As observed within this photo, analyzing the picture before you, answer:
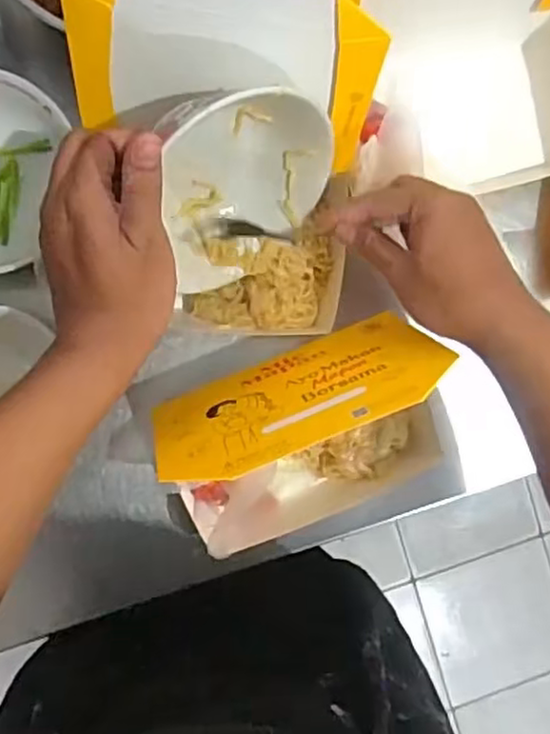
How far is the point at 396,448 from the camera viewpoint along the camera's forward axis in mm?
585

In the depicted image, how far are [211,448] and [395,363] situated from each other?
0.132 m

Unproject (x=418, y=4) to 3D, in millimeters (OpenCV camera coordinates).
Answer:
(105, -264, 509)

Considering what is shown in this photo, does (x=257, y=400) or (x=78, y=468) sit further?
(x=78, y=468)

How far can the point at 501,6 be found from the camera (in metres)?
0.544

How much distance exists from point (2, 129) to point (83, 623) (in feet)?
1.328

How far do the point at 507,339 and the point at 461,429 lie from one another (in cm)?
22.8

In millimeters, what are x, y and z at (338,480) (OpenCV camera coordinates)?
(54, 96, 590)

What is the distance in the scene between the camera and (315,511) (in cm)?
58.9

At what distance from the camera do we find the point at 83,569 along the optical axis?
57.9 cm

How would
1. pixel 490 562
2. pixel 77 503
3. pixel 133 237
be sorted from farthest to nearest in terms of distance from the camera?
pixel 490 562 > pixel 77 503 > pixel 133 237

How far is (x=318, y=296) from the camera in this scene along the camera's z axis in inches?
22.70

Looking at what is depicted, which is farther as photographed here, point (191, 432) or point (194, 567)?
point (194, 567)

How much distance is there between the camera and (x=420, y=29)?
1.785 feet

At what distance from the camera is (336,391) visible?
45.3cm

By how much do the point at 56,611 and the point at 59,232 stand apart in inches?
12.79

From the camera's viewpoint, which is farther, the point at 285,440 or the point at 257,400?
the point at 257,400

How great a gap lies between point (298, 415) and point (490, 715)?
1.343 metres

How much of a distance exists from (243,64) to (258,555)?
0.380 m

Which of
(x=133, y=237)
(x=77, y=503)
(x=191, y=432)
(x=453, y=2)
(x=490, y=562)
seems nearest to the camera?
(x=133, y=237)

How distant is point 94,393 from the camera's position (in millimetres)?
416

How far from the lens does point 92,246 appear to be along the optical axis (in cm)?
40.6

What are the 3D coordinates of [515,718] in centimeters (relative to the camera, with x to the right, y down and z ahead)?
(50.6, 74.0, 144.7)
